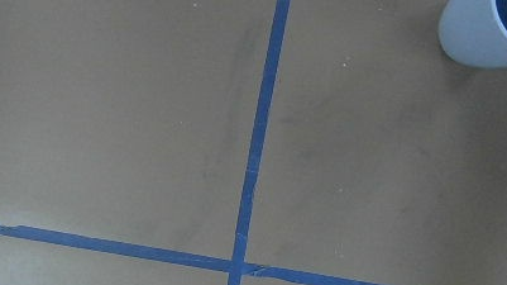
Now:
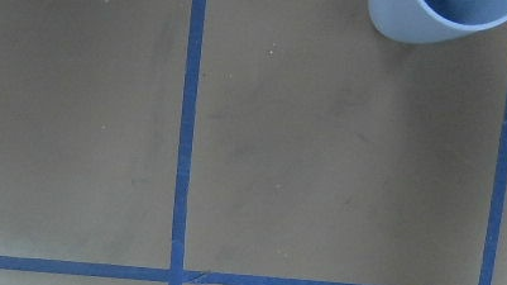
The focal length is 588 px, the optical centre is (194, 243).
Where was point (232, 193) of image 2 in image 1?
[296, 193]
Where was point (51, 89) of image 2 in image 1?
[136, 82]
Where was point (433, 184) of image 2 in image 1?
[485, 200]
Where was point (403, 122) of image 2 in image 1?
[463, 139]
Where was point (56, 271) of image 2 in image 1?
[124, 254]
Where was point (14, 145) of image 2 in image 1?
[97, 131]
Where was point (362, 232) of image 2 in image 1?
[415, 240]
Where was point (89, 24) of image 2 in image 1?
[177, 25]
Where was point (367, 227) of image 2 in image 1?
[420, 235]
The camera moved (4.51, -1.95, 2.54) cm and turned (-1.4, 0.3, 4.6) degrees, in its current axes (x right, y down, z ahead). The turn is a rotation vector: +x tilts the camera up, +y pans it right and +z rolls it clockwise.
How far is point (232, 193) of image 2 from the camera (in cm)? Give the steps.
Match in image 1: (296, 193)
Lens distortion: small
Without the rotation = (296, 193) rotated by (1.4, -0.3, -4.6) degrees = (288, 171)
Parallax in x = 288 - 232 = 56 px
Pixels from centre = 288 - 194 = 94 px
Depth = (focal length * move right - pixels from centre * move ahead) / parallax = (588 * 4.51 - 94 * 2.54) / 56 = (2651.88 - 238.76) / 56 = 2413.12 / 56 = 43.1 cm
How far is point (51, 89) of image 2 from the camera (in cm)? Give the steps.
Match in image 1: (136, 82)
Lens distortion: small
Without the rotation = (136, 82) rotated by (1.4, -0.3, -4.6) degrees = (119, 72)
Parallax in x = 119 - 51 = 68 px
Pixels from centre = 119 - 194 = -75 px
Depth = (focal length * move right - pixels from centre * move ahead) / parallax = (588 * 4.51 - (-75) * 2.54) / 68 = (2651.88 - (-190.5)) / 68 = 2842.38 / 68 = 41.8 cm
